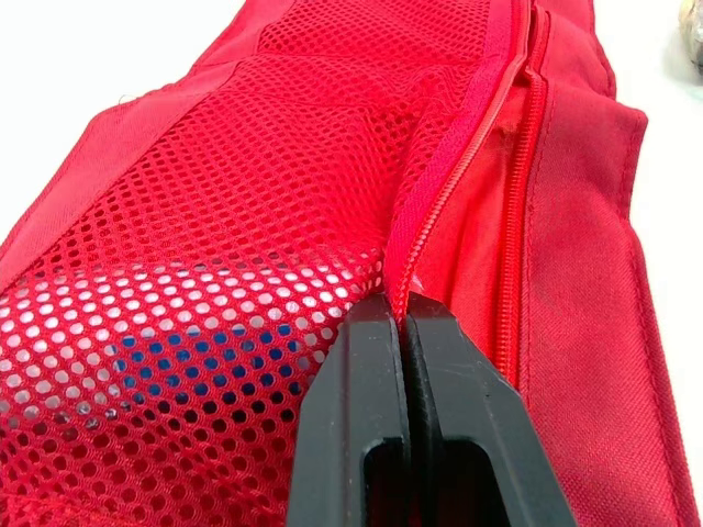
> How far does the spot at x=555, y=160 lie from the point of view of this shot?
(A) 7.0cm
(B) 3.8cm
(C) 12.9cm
C
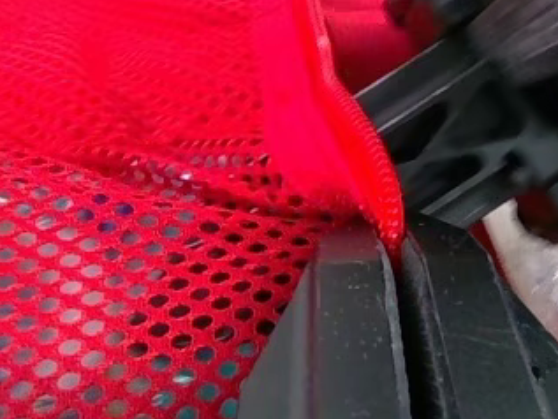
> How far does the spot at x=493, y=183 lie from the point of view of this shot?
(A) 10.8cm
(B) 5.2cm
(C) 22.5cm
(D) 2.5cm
A
